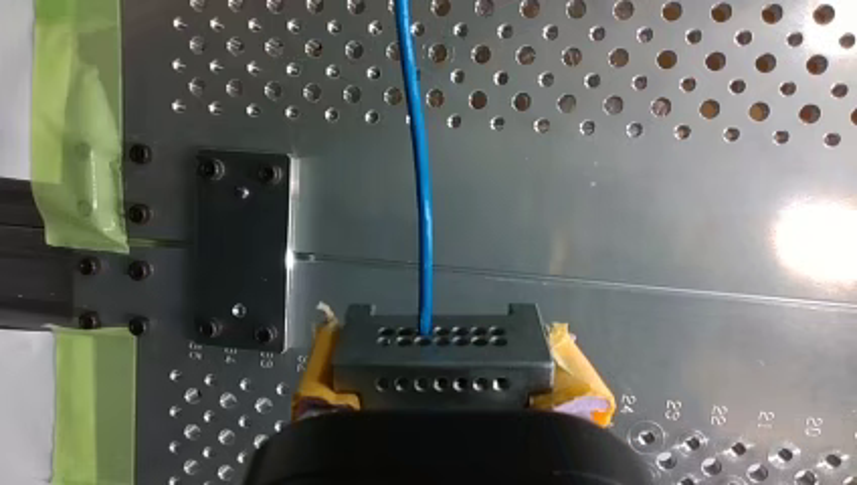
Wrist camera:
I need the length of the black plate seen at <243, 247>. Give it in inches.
3.8 in
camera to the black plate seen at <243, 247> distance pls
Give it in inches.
12.0 in
